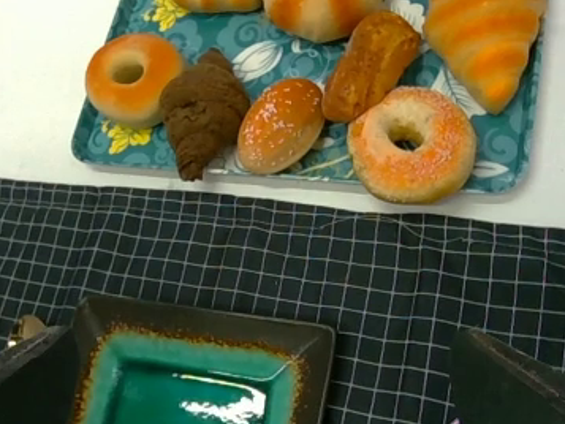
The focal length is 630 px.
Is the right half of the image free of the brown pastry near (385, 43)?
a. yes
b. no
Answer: b.
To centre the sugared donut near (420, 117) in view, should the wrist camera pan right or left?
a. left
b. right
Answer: b.
